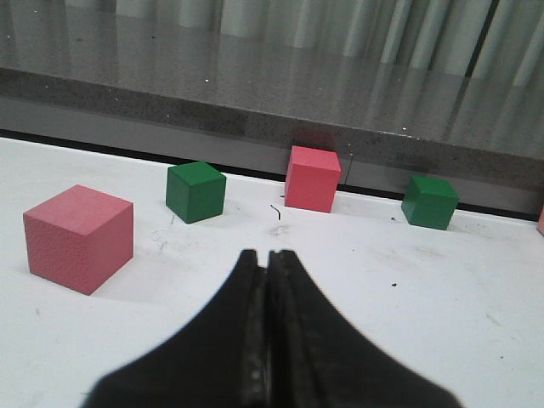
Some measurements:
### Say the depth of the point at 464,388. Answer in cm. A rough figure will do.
Around 32 centimeters.

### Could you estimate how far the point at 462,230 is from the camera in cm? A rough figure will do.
Around 54 centimeters.

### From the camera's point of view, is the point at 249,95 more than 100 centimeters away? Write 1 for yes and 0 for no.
0

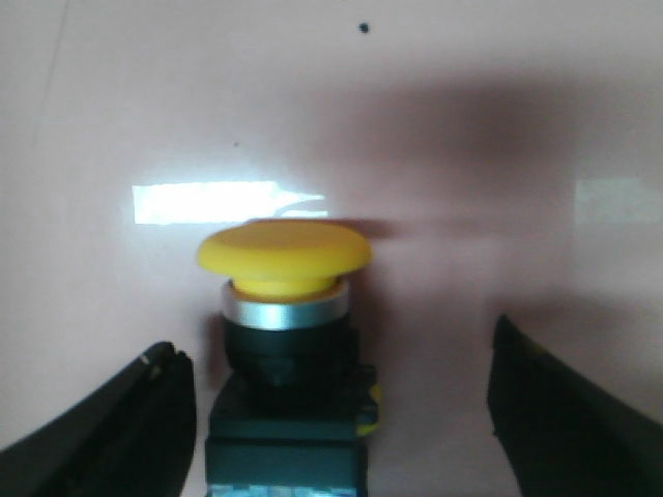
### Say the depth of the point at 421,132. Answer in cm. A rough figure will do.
Around 13 centimeters.

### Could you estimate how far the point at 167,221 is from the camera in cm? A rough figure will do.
Around 14 centimeters.

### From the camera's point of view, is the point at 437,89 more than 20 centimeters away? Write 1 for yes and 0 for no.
0

